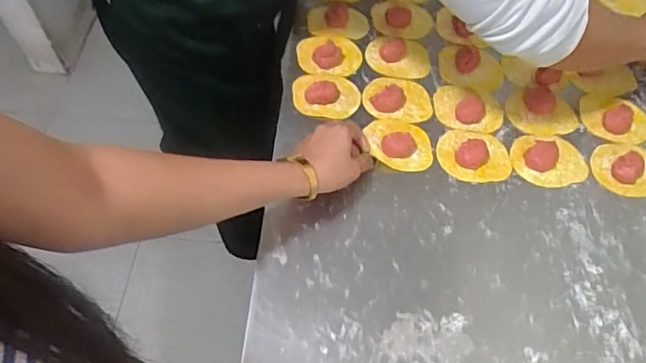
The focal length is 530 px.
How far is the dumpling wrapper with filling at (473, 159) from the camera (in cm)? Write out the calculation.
Edges: (435, 152), (511, 164)
Real span ≈ 9.3 cm
Span in pixels = √((511 - 435)² + (164 - 152)²) = 77 px
Distance = focal length × real span / span in pixels = 530 × 9.3 / 77 = 64.0 cm
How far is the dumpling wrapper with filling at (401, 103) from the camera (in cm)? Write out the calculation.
Edges: (362, 95), (432, 105)
Real span ≈ 9.2 cm
Span in pixels = √((432 - 362)² + (105 - 95)²) = 71 px
Distance = focal length × real span / span in pixels = 530 × 9.2 / 71 = 68.7 cm
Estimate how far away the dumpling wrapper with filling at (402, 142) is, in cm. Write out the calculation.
Edges: (364, 135), (432, 149)
Real span ≈ 8.4 cm
Span in pixels = √((432 - 364)² + (149 - 135)²) = 69 px
Distance = focal length × real span / span in pixels = 530 × 8.4 / 69 = 64.5 cm
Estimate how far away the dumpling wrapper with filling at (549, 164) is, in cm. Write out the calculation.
Edges: (510, 159), (587, 163)
Real span ≈ 9.3 cm
Span in pixels = √((587 - 510)² + (163 - 159)²) = 77 px
Distance = focal length × real span / span in pixels = 530 × 9.3 / 77 = 64.0 cm
